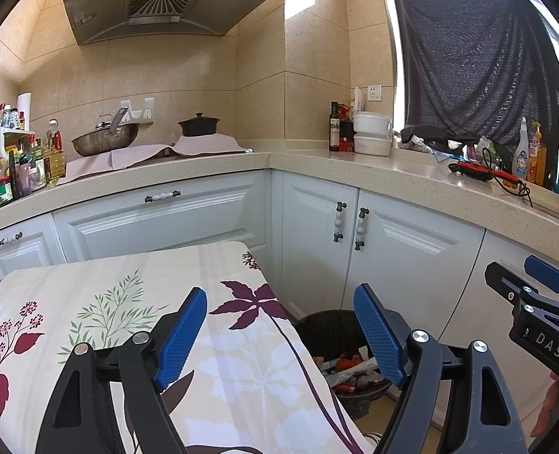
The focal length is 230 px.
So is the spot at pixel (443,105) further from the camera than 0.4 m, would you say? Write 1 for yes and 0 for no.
1
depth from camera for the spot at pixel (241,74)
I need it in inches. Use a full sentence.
The distance between the lens and the spot at pixel (241,74) is 43.2 in.
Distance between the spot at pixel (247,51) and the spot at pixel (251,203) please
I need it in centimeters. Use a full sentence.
The spot at pixel (251,203) lies at a distance from the spot at pixel (247,51) of about 88.9 cm.
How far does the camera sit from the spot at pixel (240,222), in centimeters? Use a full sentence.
The range from the camera to the spot at pixel (240,222) is 86.3 cm.
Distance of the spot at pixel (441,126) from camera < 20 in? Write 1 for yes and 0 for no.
0
